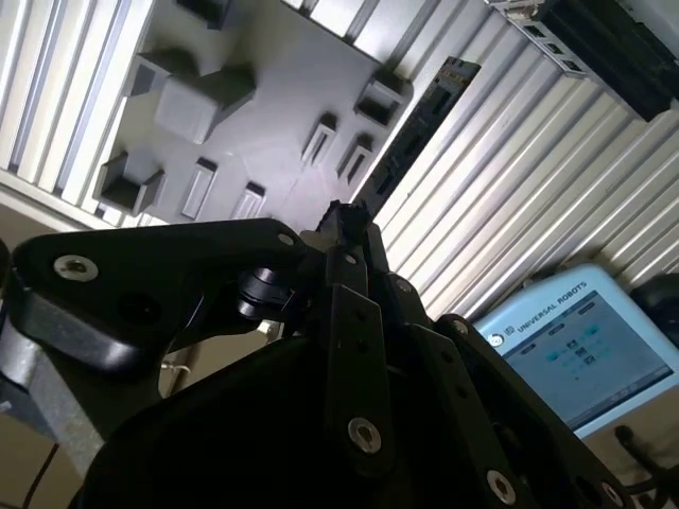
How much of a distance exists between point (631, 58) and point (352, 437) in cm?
23.6

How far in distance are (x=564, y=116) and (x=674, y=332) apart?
0.257 metres

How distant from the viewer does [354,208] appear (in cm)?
15.6

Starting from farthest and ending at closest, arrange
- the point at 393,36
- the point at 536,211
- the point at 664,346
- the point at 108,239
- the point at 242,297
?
the point at 664,346
the point at 536,211
the point at 393,36
the point at 242,297
the point at 108,239

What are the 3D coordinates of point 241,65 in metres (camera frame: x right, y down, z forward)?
(-0.077, -0.150, 0.332)

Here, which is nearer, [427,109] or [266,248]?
[266,248]

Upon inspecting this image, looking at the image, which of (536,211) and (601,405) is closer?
(536,211)

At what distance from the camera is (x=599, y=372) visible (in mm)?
462

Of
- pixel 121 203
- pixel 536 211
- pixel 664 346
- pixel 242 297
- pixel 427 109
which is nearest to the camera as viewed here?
pixel 242 297

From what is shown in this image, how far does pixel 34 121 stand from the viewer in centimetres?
36.1

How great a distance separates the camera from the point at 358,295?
0.330 ft

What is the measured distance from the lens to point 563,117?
0.358m

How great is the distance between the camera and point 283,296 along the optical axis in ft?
0.354

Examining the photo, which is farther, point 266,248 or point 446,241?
point 446,241

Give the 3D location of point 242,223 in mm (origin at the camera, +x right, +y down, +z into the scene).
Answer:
(-24, -8, 106)

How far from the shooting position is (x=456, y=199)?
39.5 centimetres

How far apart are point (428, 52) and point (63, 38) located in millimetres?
291

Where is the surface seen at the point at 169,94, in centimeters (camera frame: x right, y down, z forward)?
(-8.7, -8.2, 21.5)

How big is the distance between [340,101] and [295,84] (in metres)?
0.039

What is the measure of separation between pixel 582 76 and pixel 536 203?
11.8 centimetres

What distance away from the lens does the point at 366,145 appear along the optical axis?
1.189 feet

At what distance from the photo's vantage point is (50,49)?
333 millimetres

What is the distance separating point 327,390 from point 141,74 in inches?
12.78
